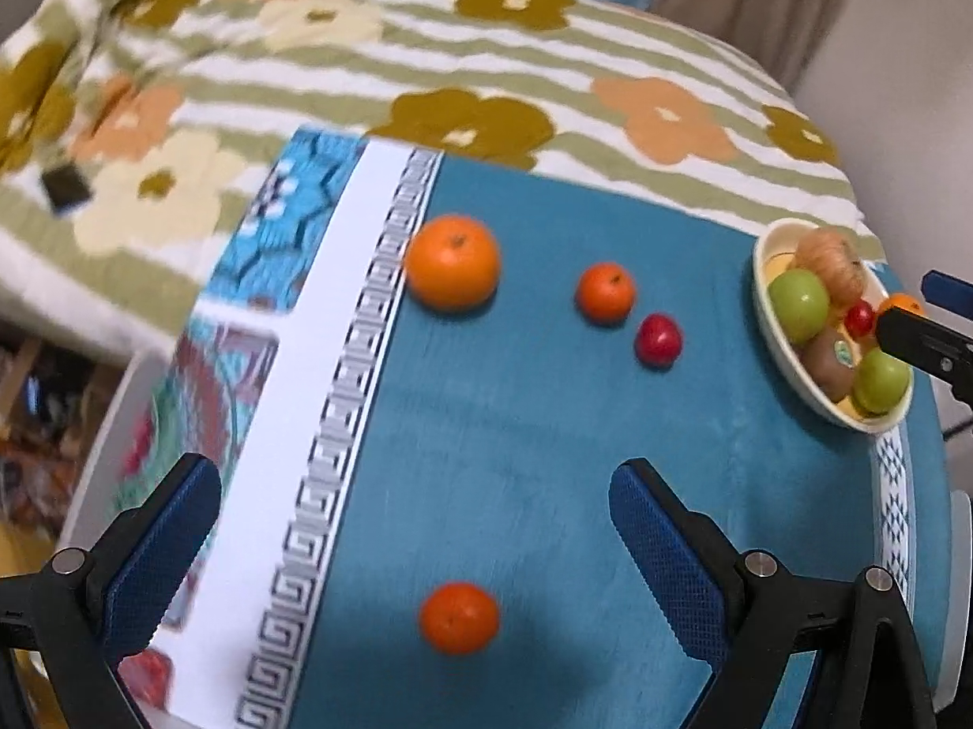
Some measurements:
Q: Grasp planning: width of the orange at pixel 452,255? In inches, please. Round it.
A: 2 inches
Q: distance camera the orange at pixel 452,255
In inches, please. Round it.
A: 11 inches
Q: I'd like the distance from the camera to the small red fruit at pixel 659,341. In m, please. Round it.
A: 0.27 meters
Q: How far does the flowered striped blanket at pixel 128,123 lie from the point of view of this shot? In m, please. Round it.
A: 0.71 meters
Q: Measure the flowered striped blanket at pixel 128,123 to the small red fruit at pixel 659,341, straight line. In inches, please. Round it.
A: 35 inches
